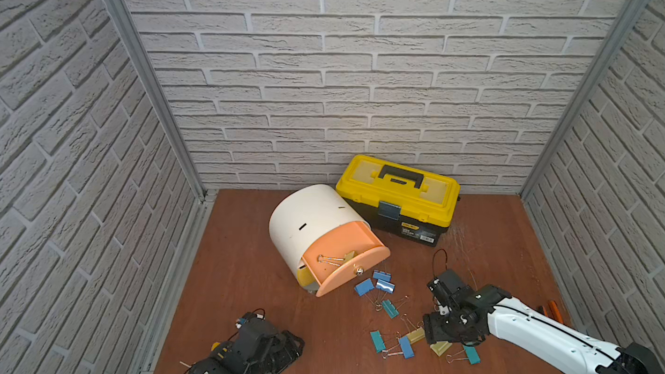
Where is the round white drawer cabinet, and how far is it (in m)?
(304, 213), 0.896 m
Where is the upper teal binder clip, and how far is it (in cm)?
(390, 308), 94.0 cm
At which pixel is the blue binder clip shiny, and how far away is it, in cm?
(386, 286), 97.9 cm
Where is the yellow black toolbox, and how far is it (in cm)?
(418, 206), 97.8 cm
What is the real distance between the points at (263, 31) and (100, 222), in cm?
59.4
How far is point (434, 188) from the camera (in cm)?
101.7
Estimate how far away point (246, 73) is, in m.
0.930
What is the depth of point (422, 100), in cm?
99.1
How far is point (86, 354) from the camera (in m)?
0.725
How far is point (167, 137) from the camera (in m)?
1.046
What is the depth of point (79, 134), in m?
0.690
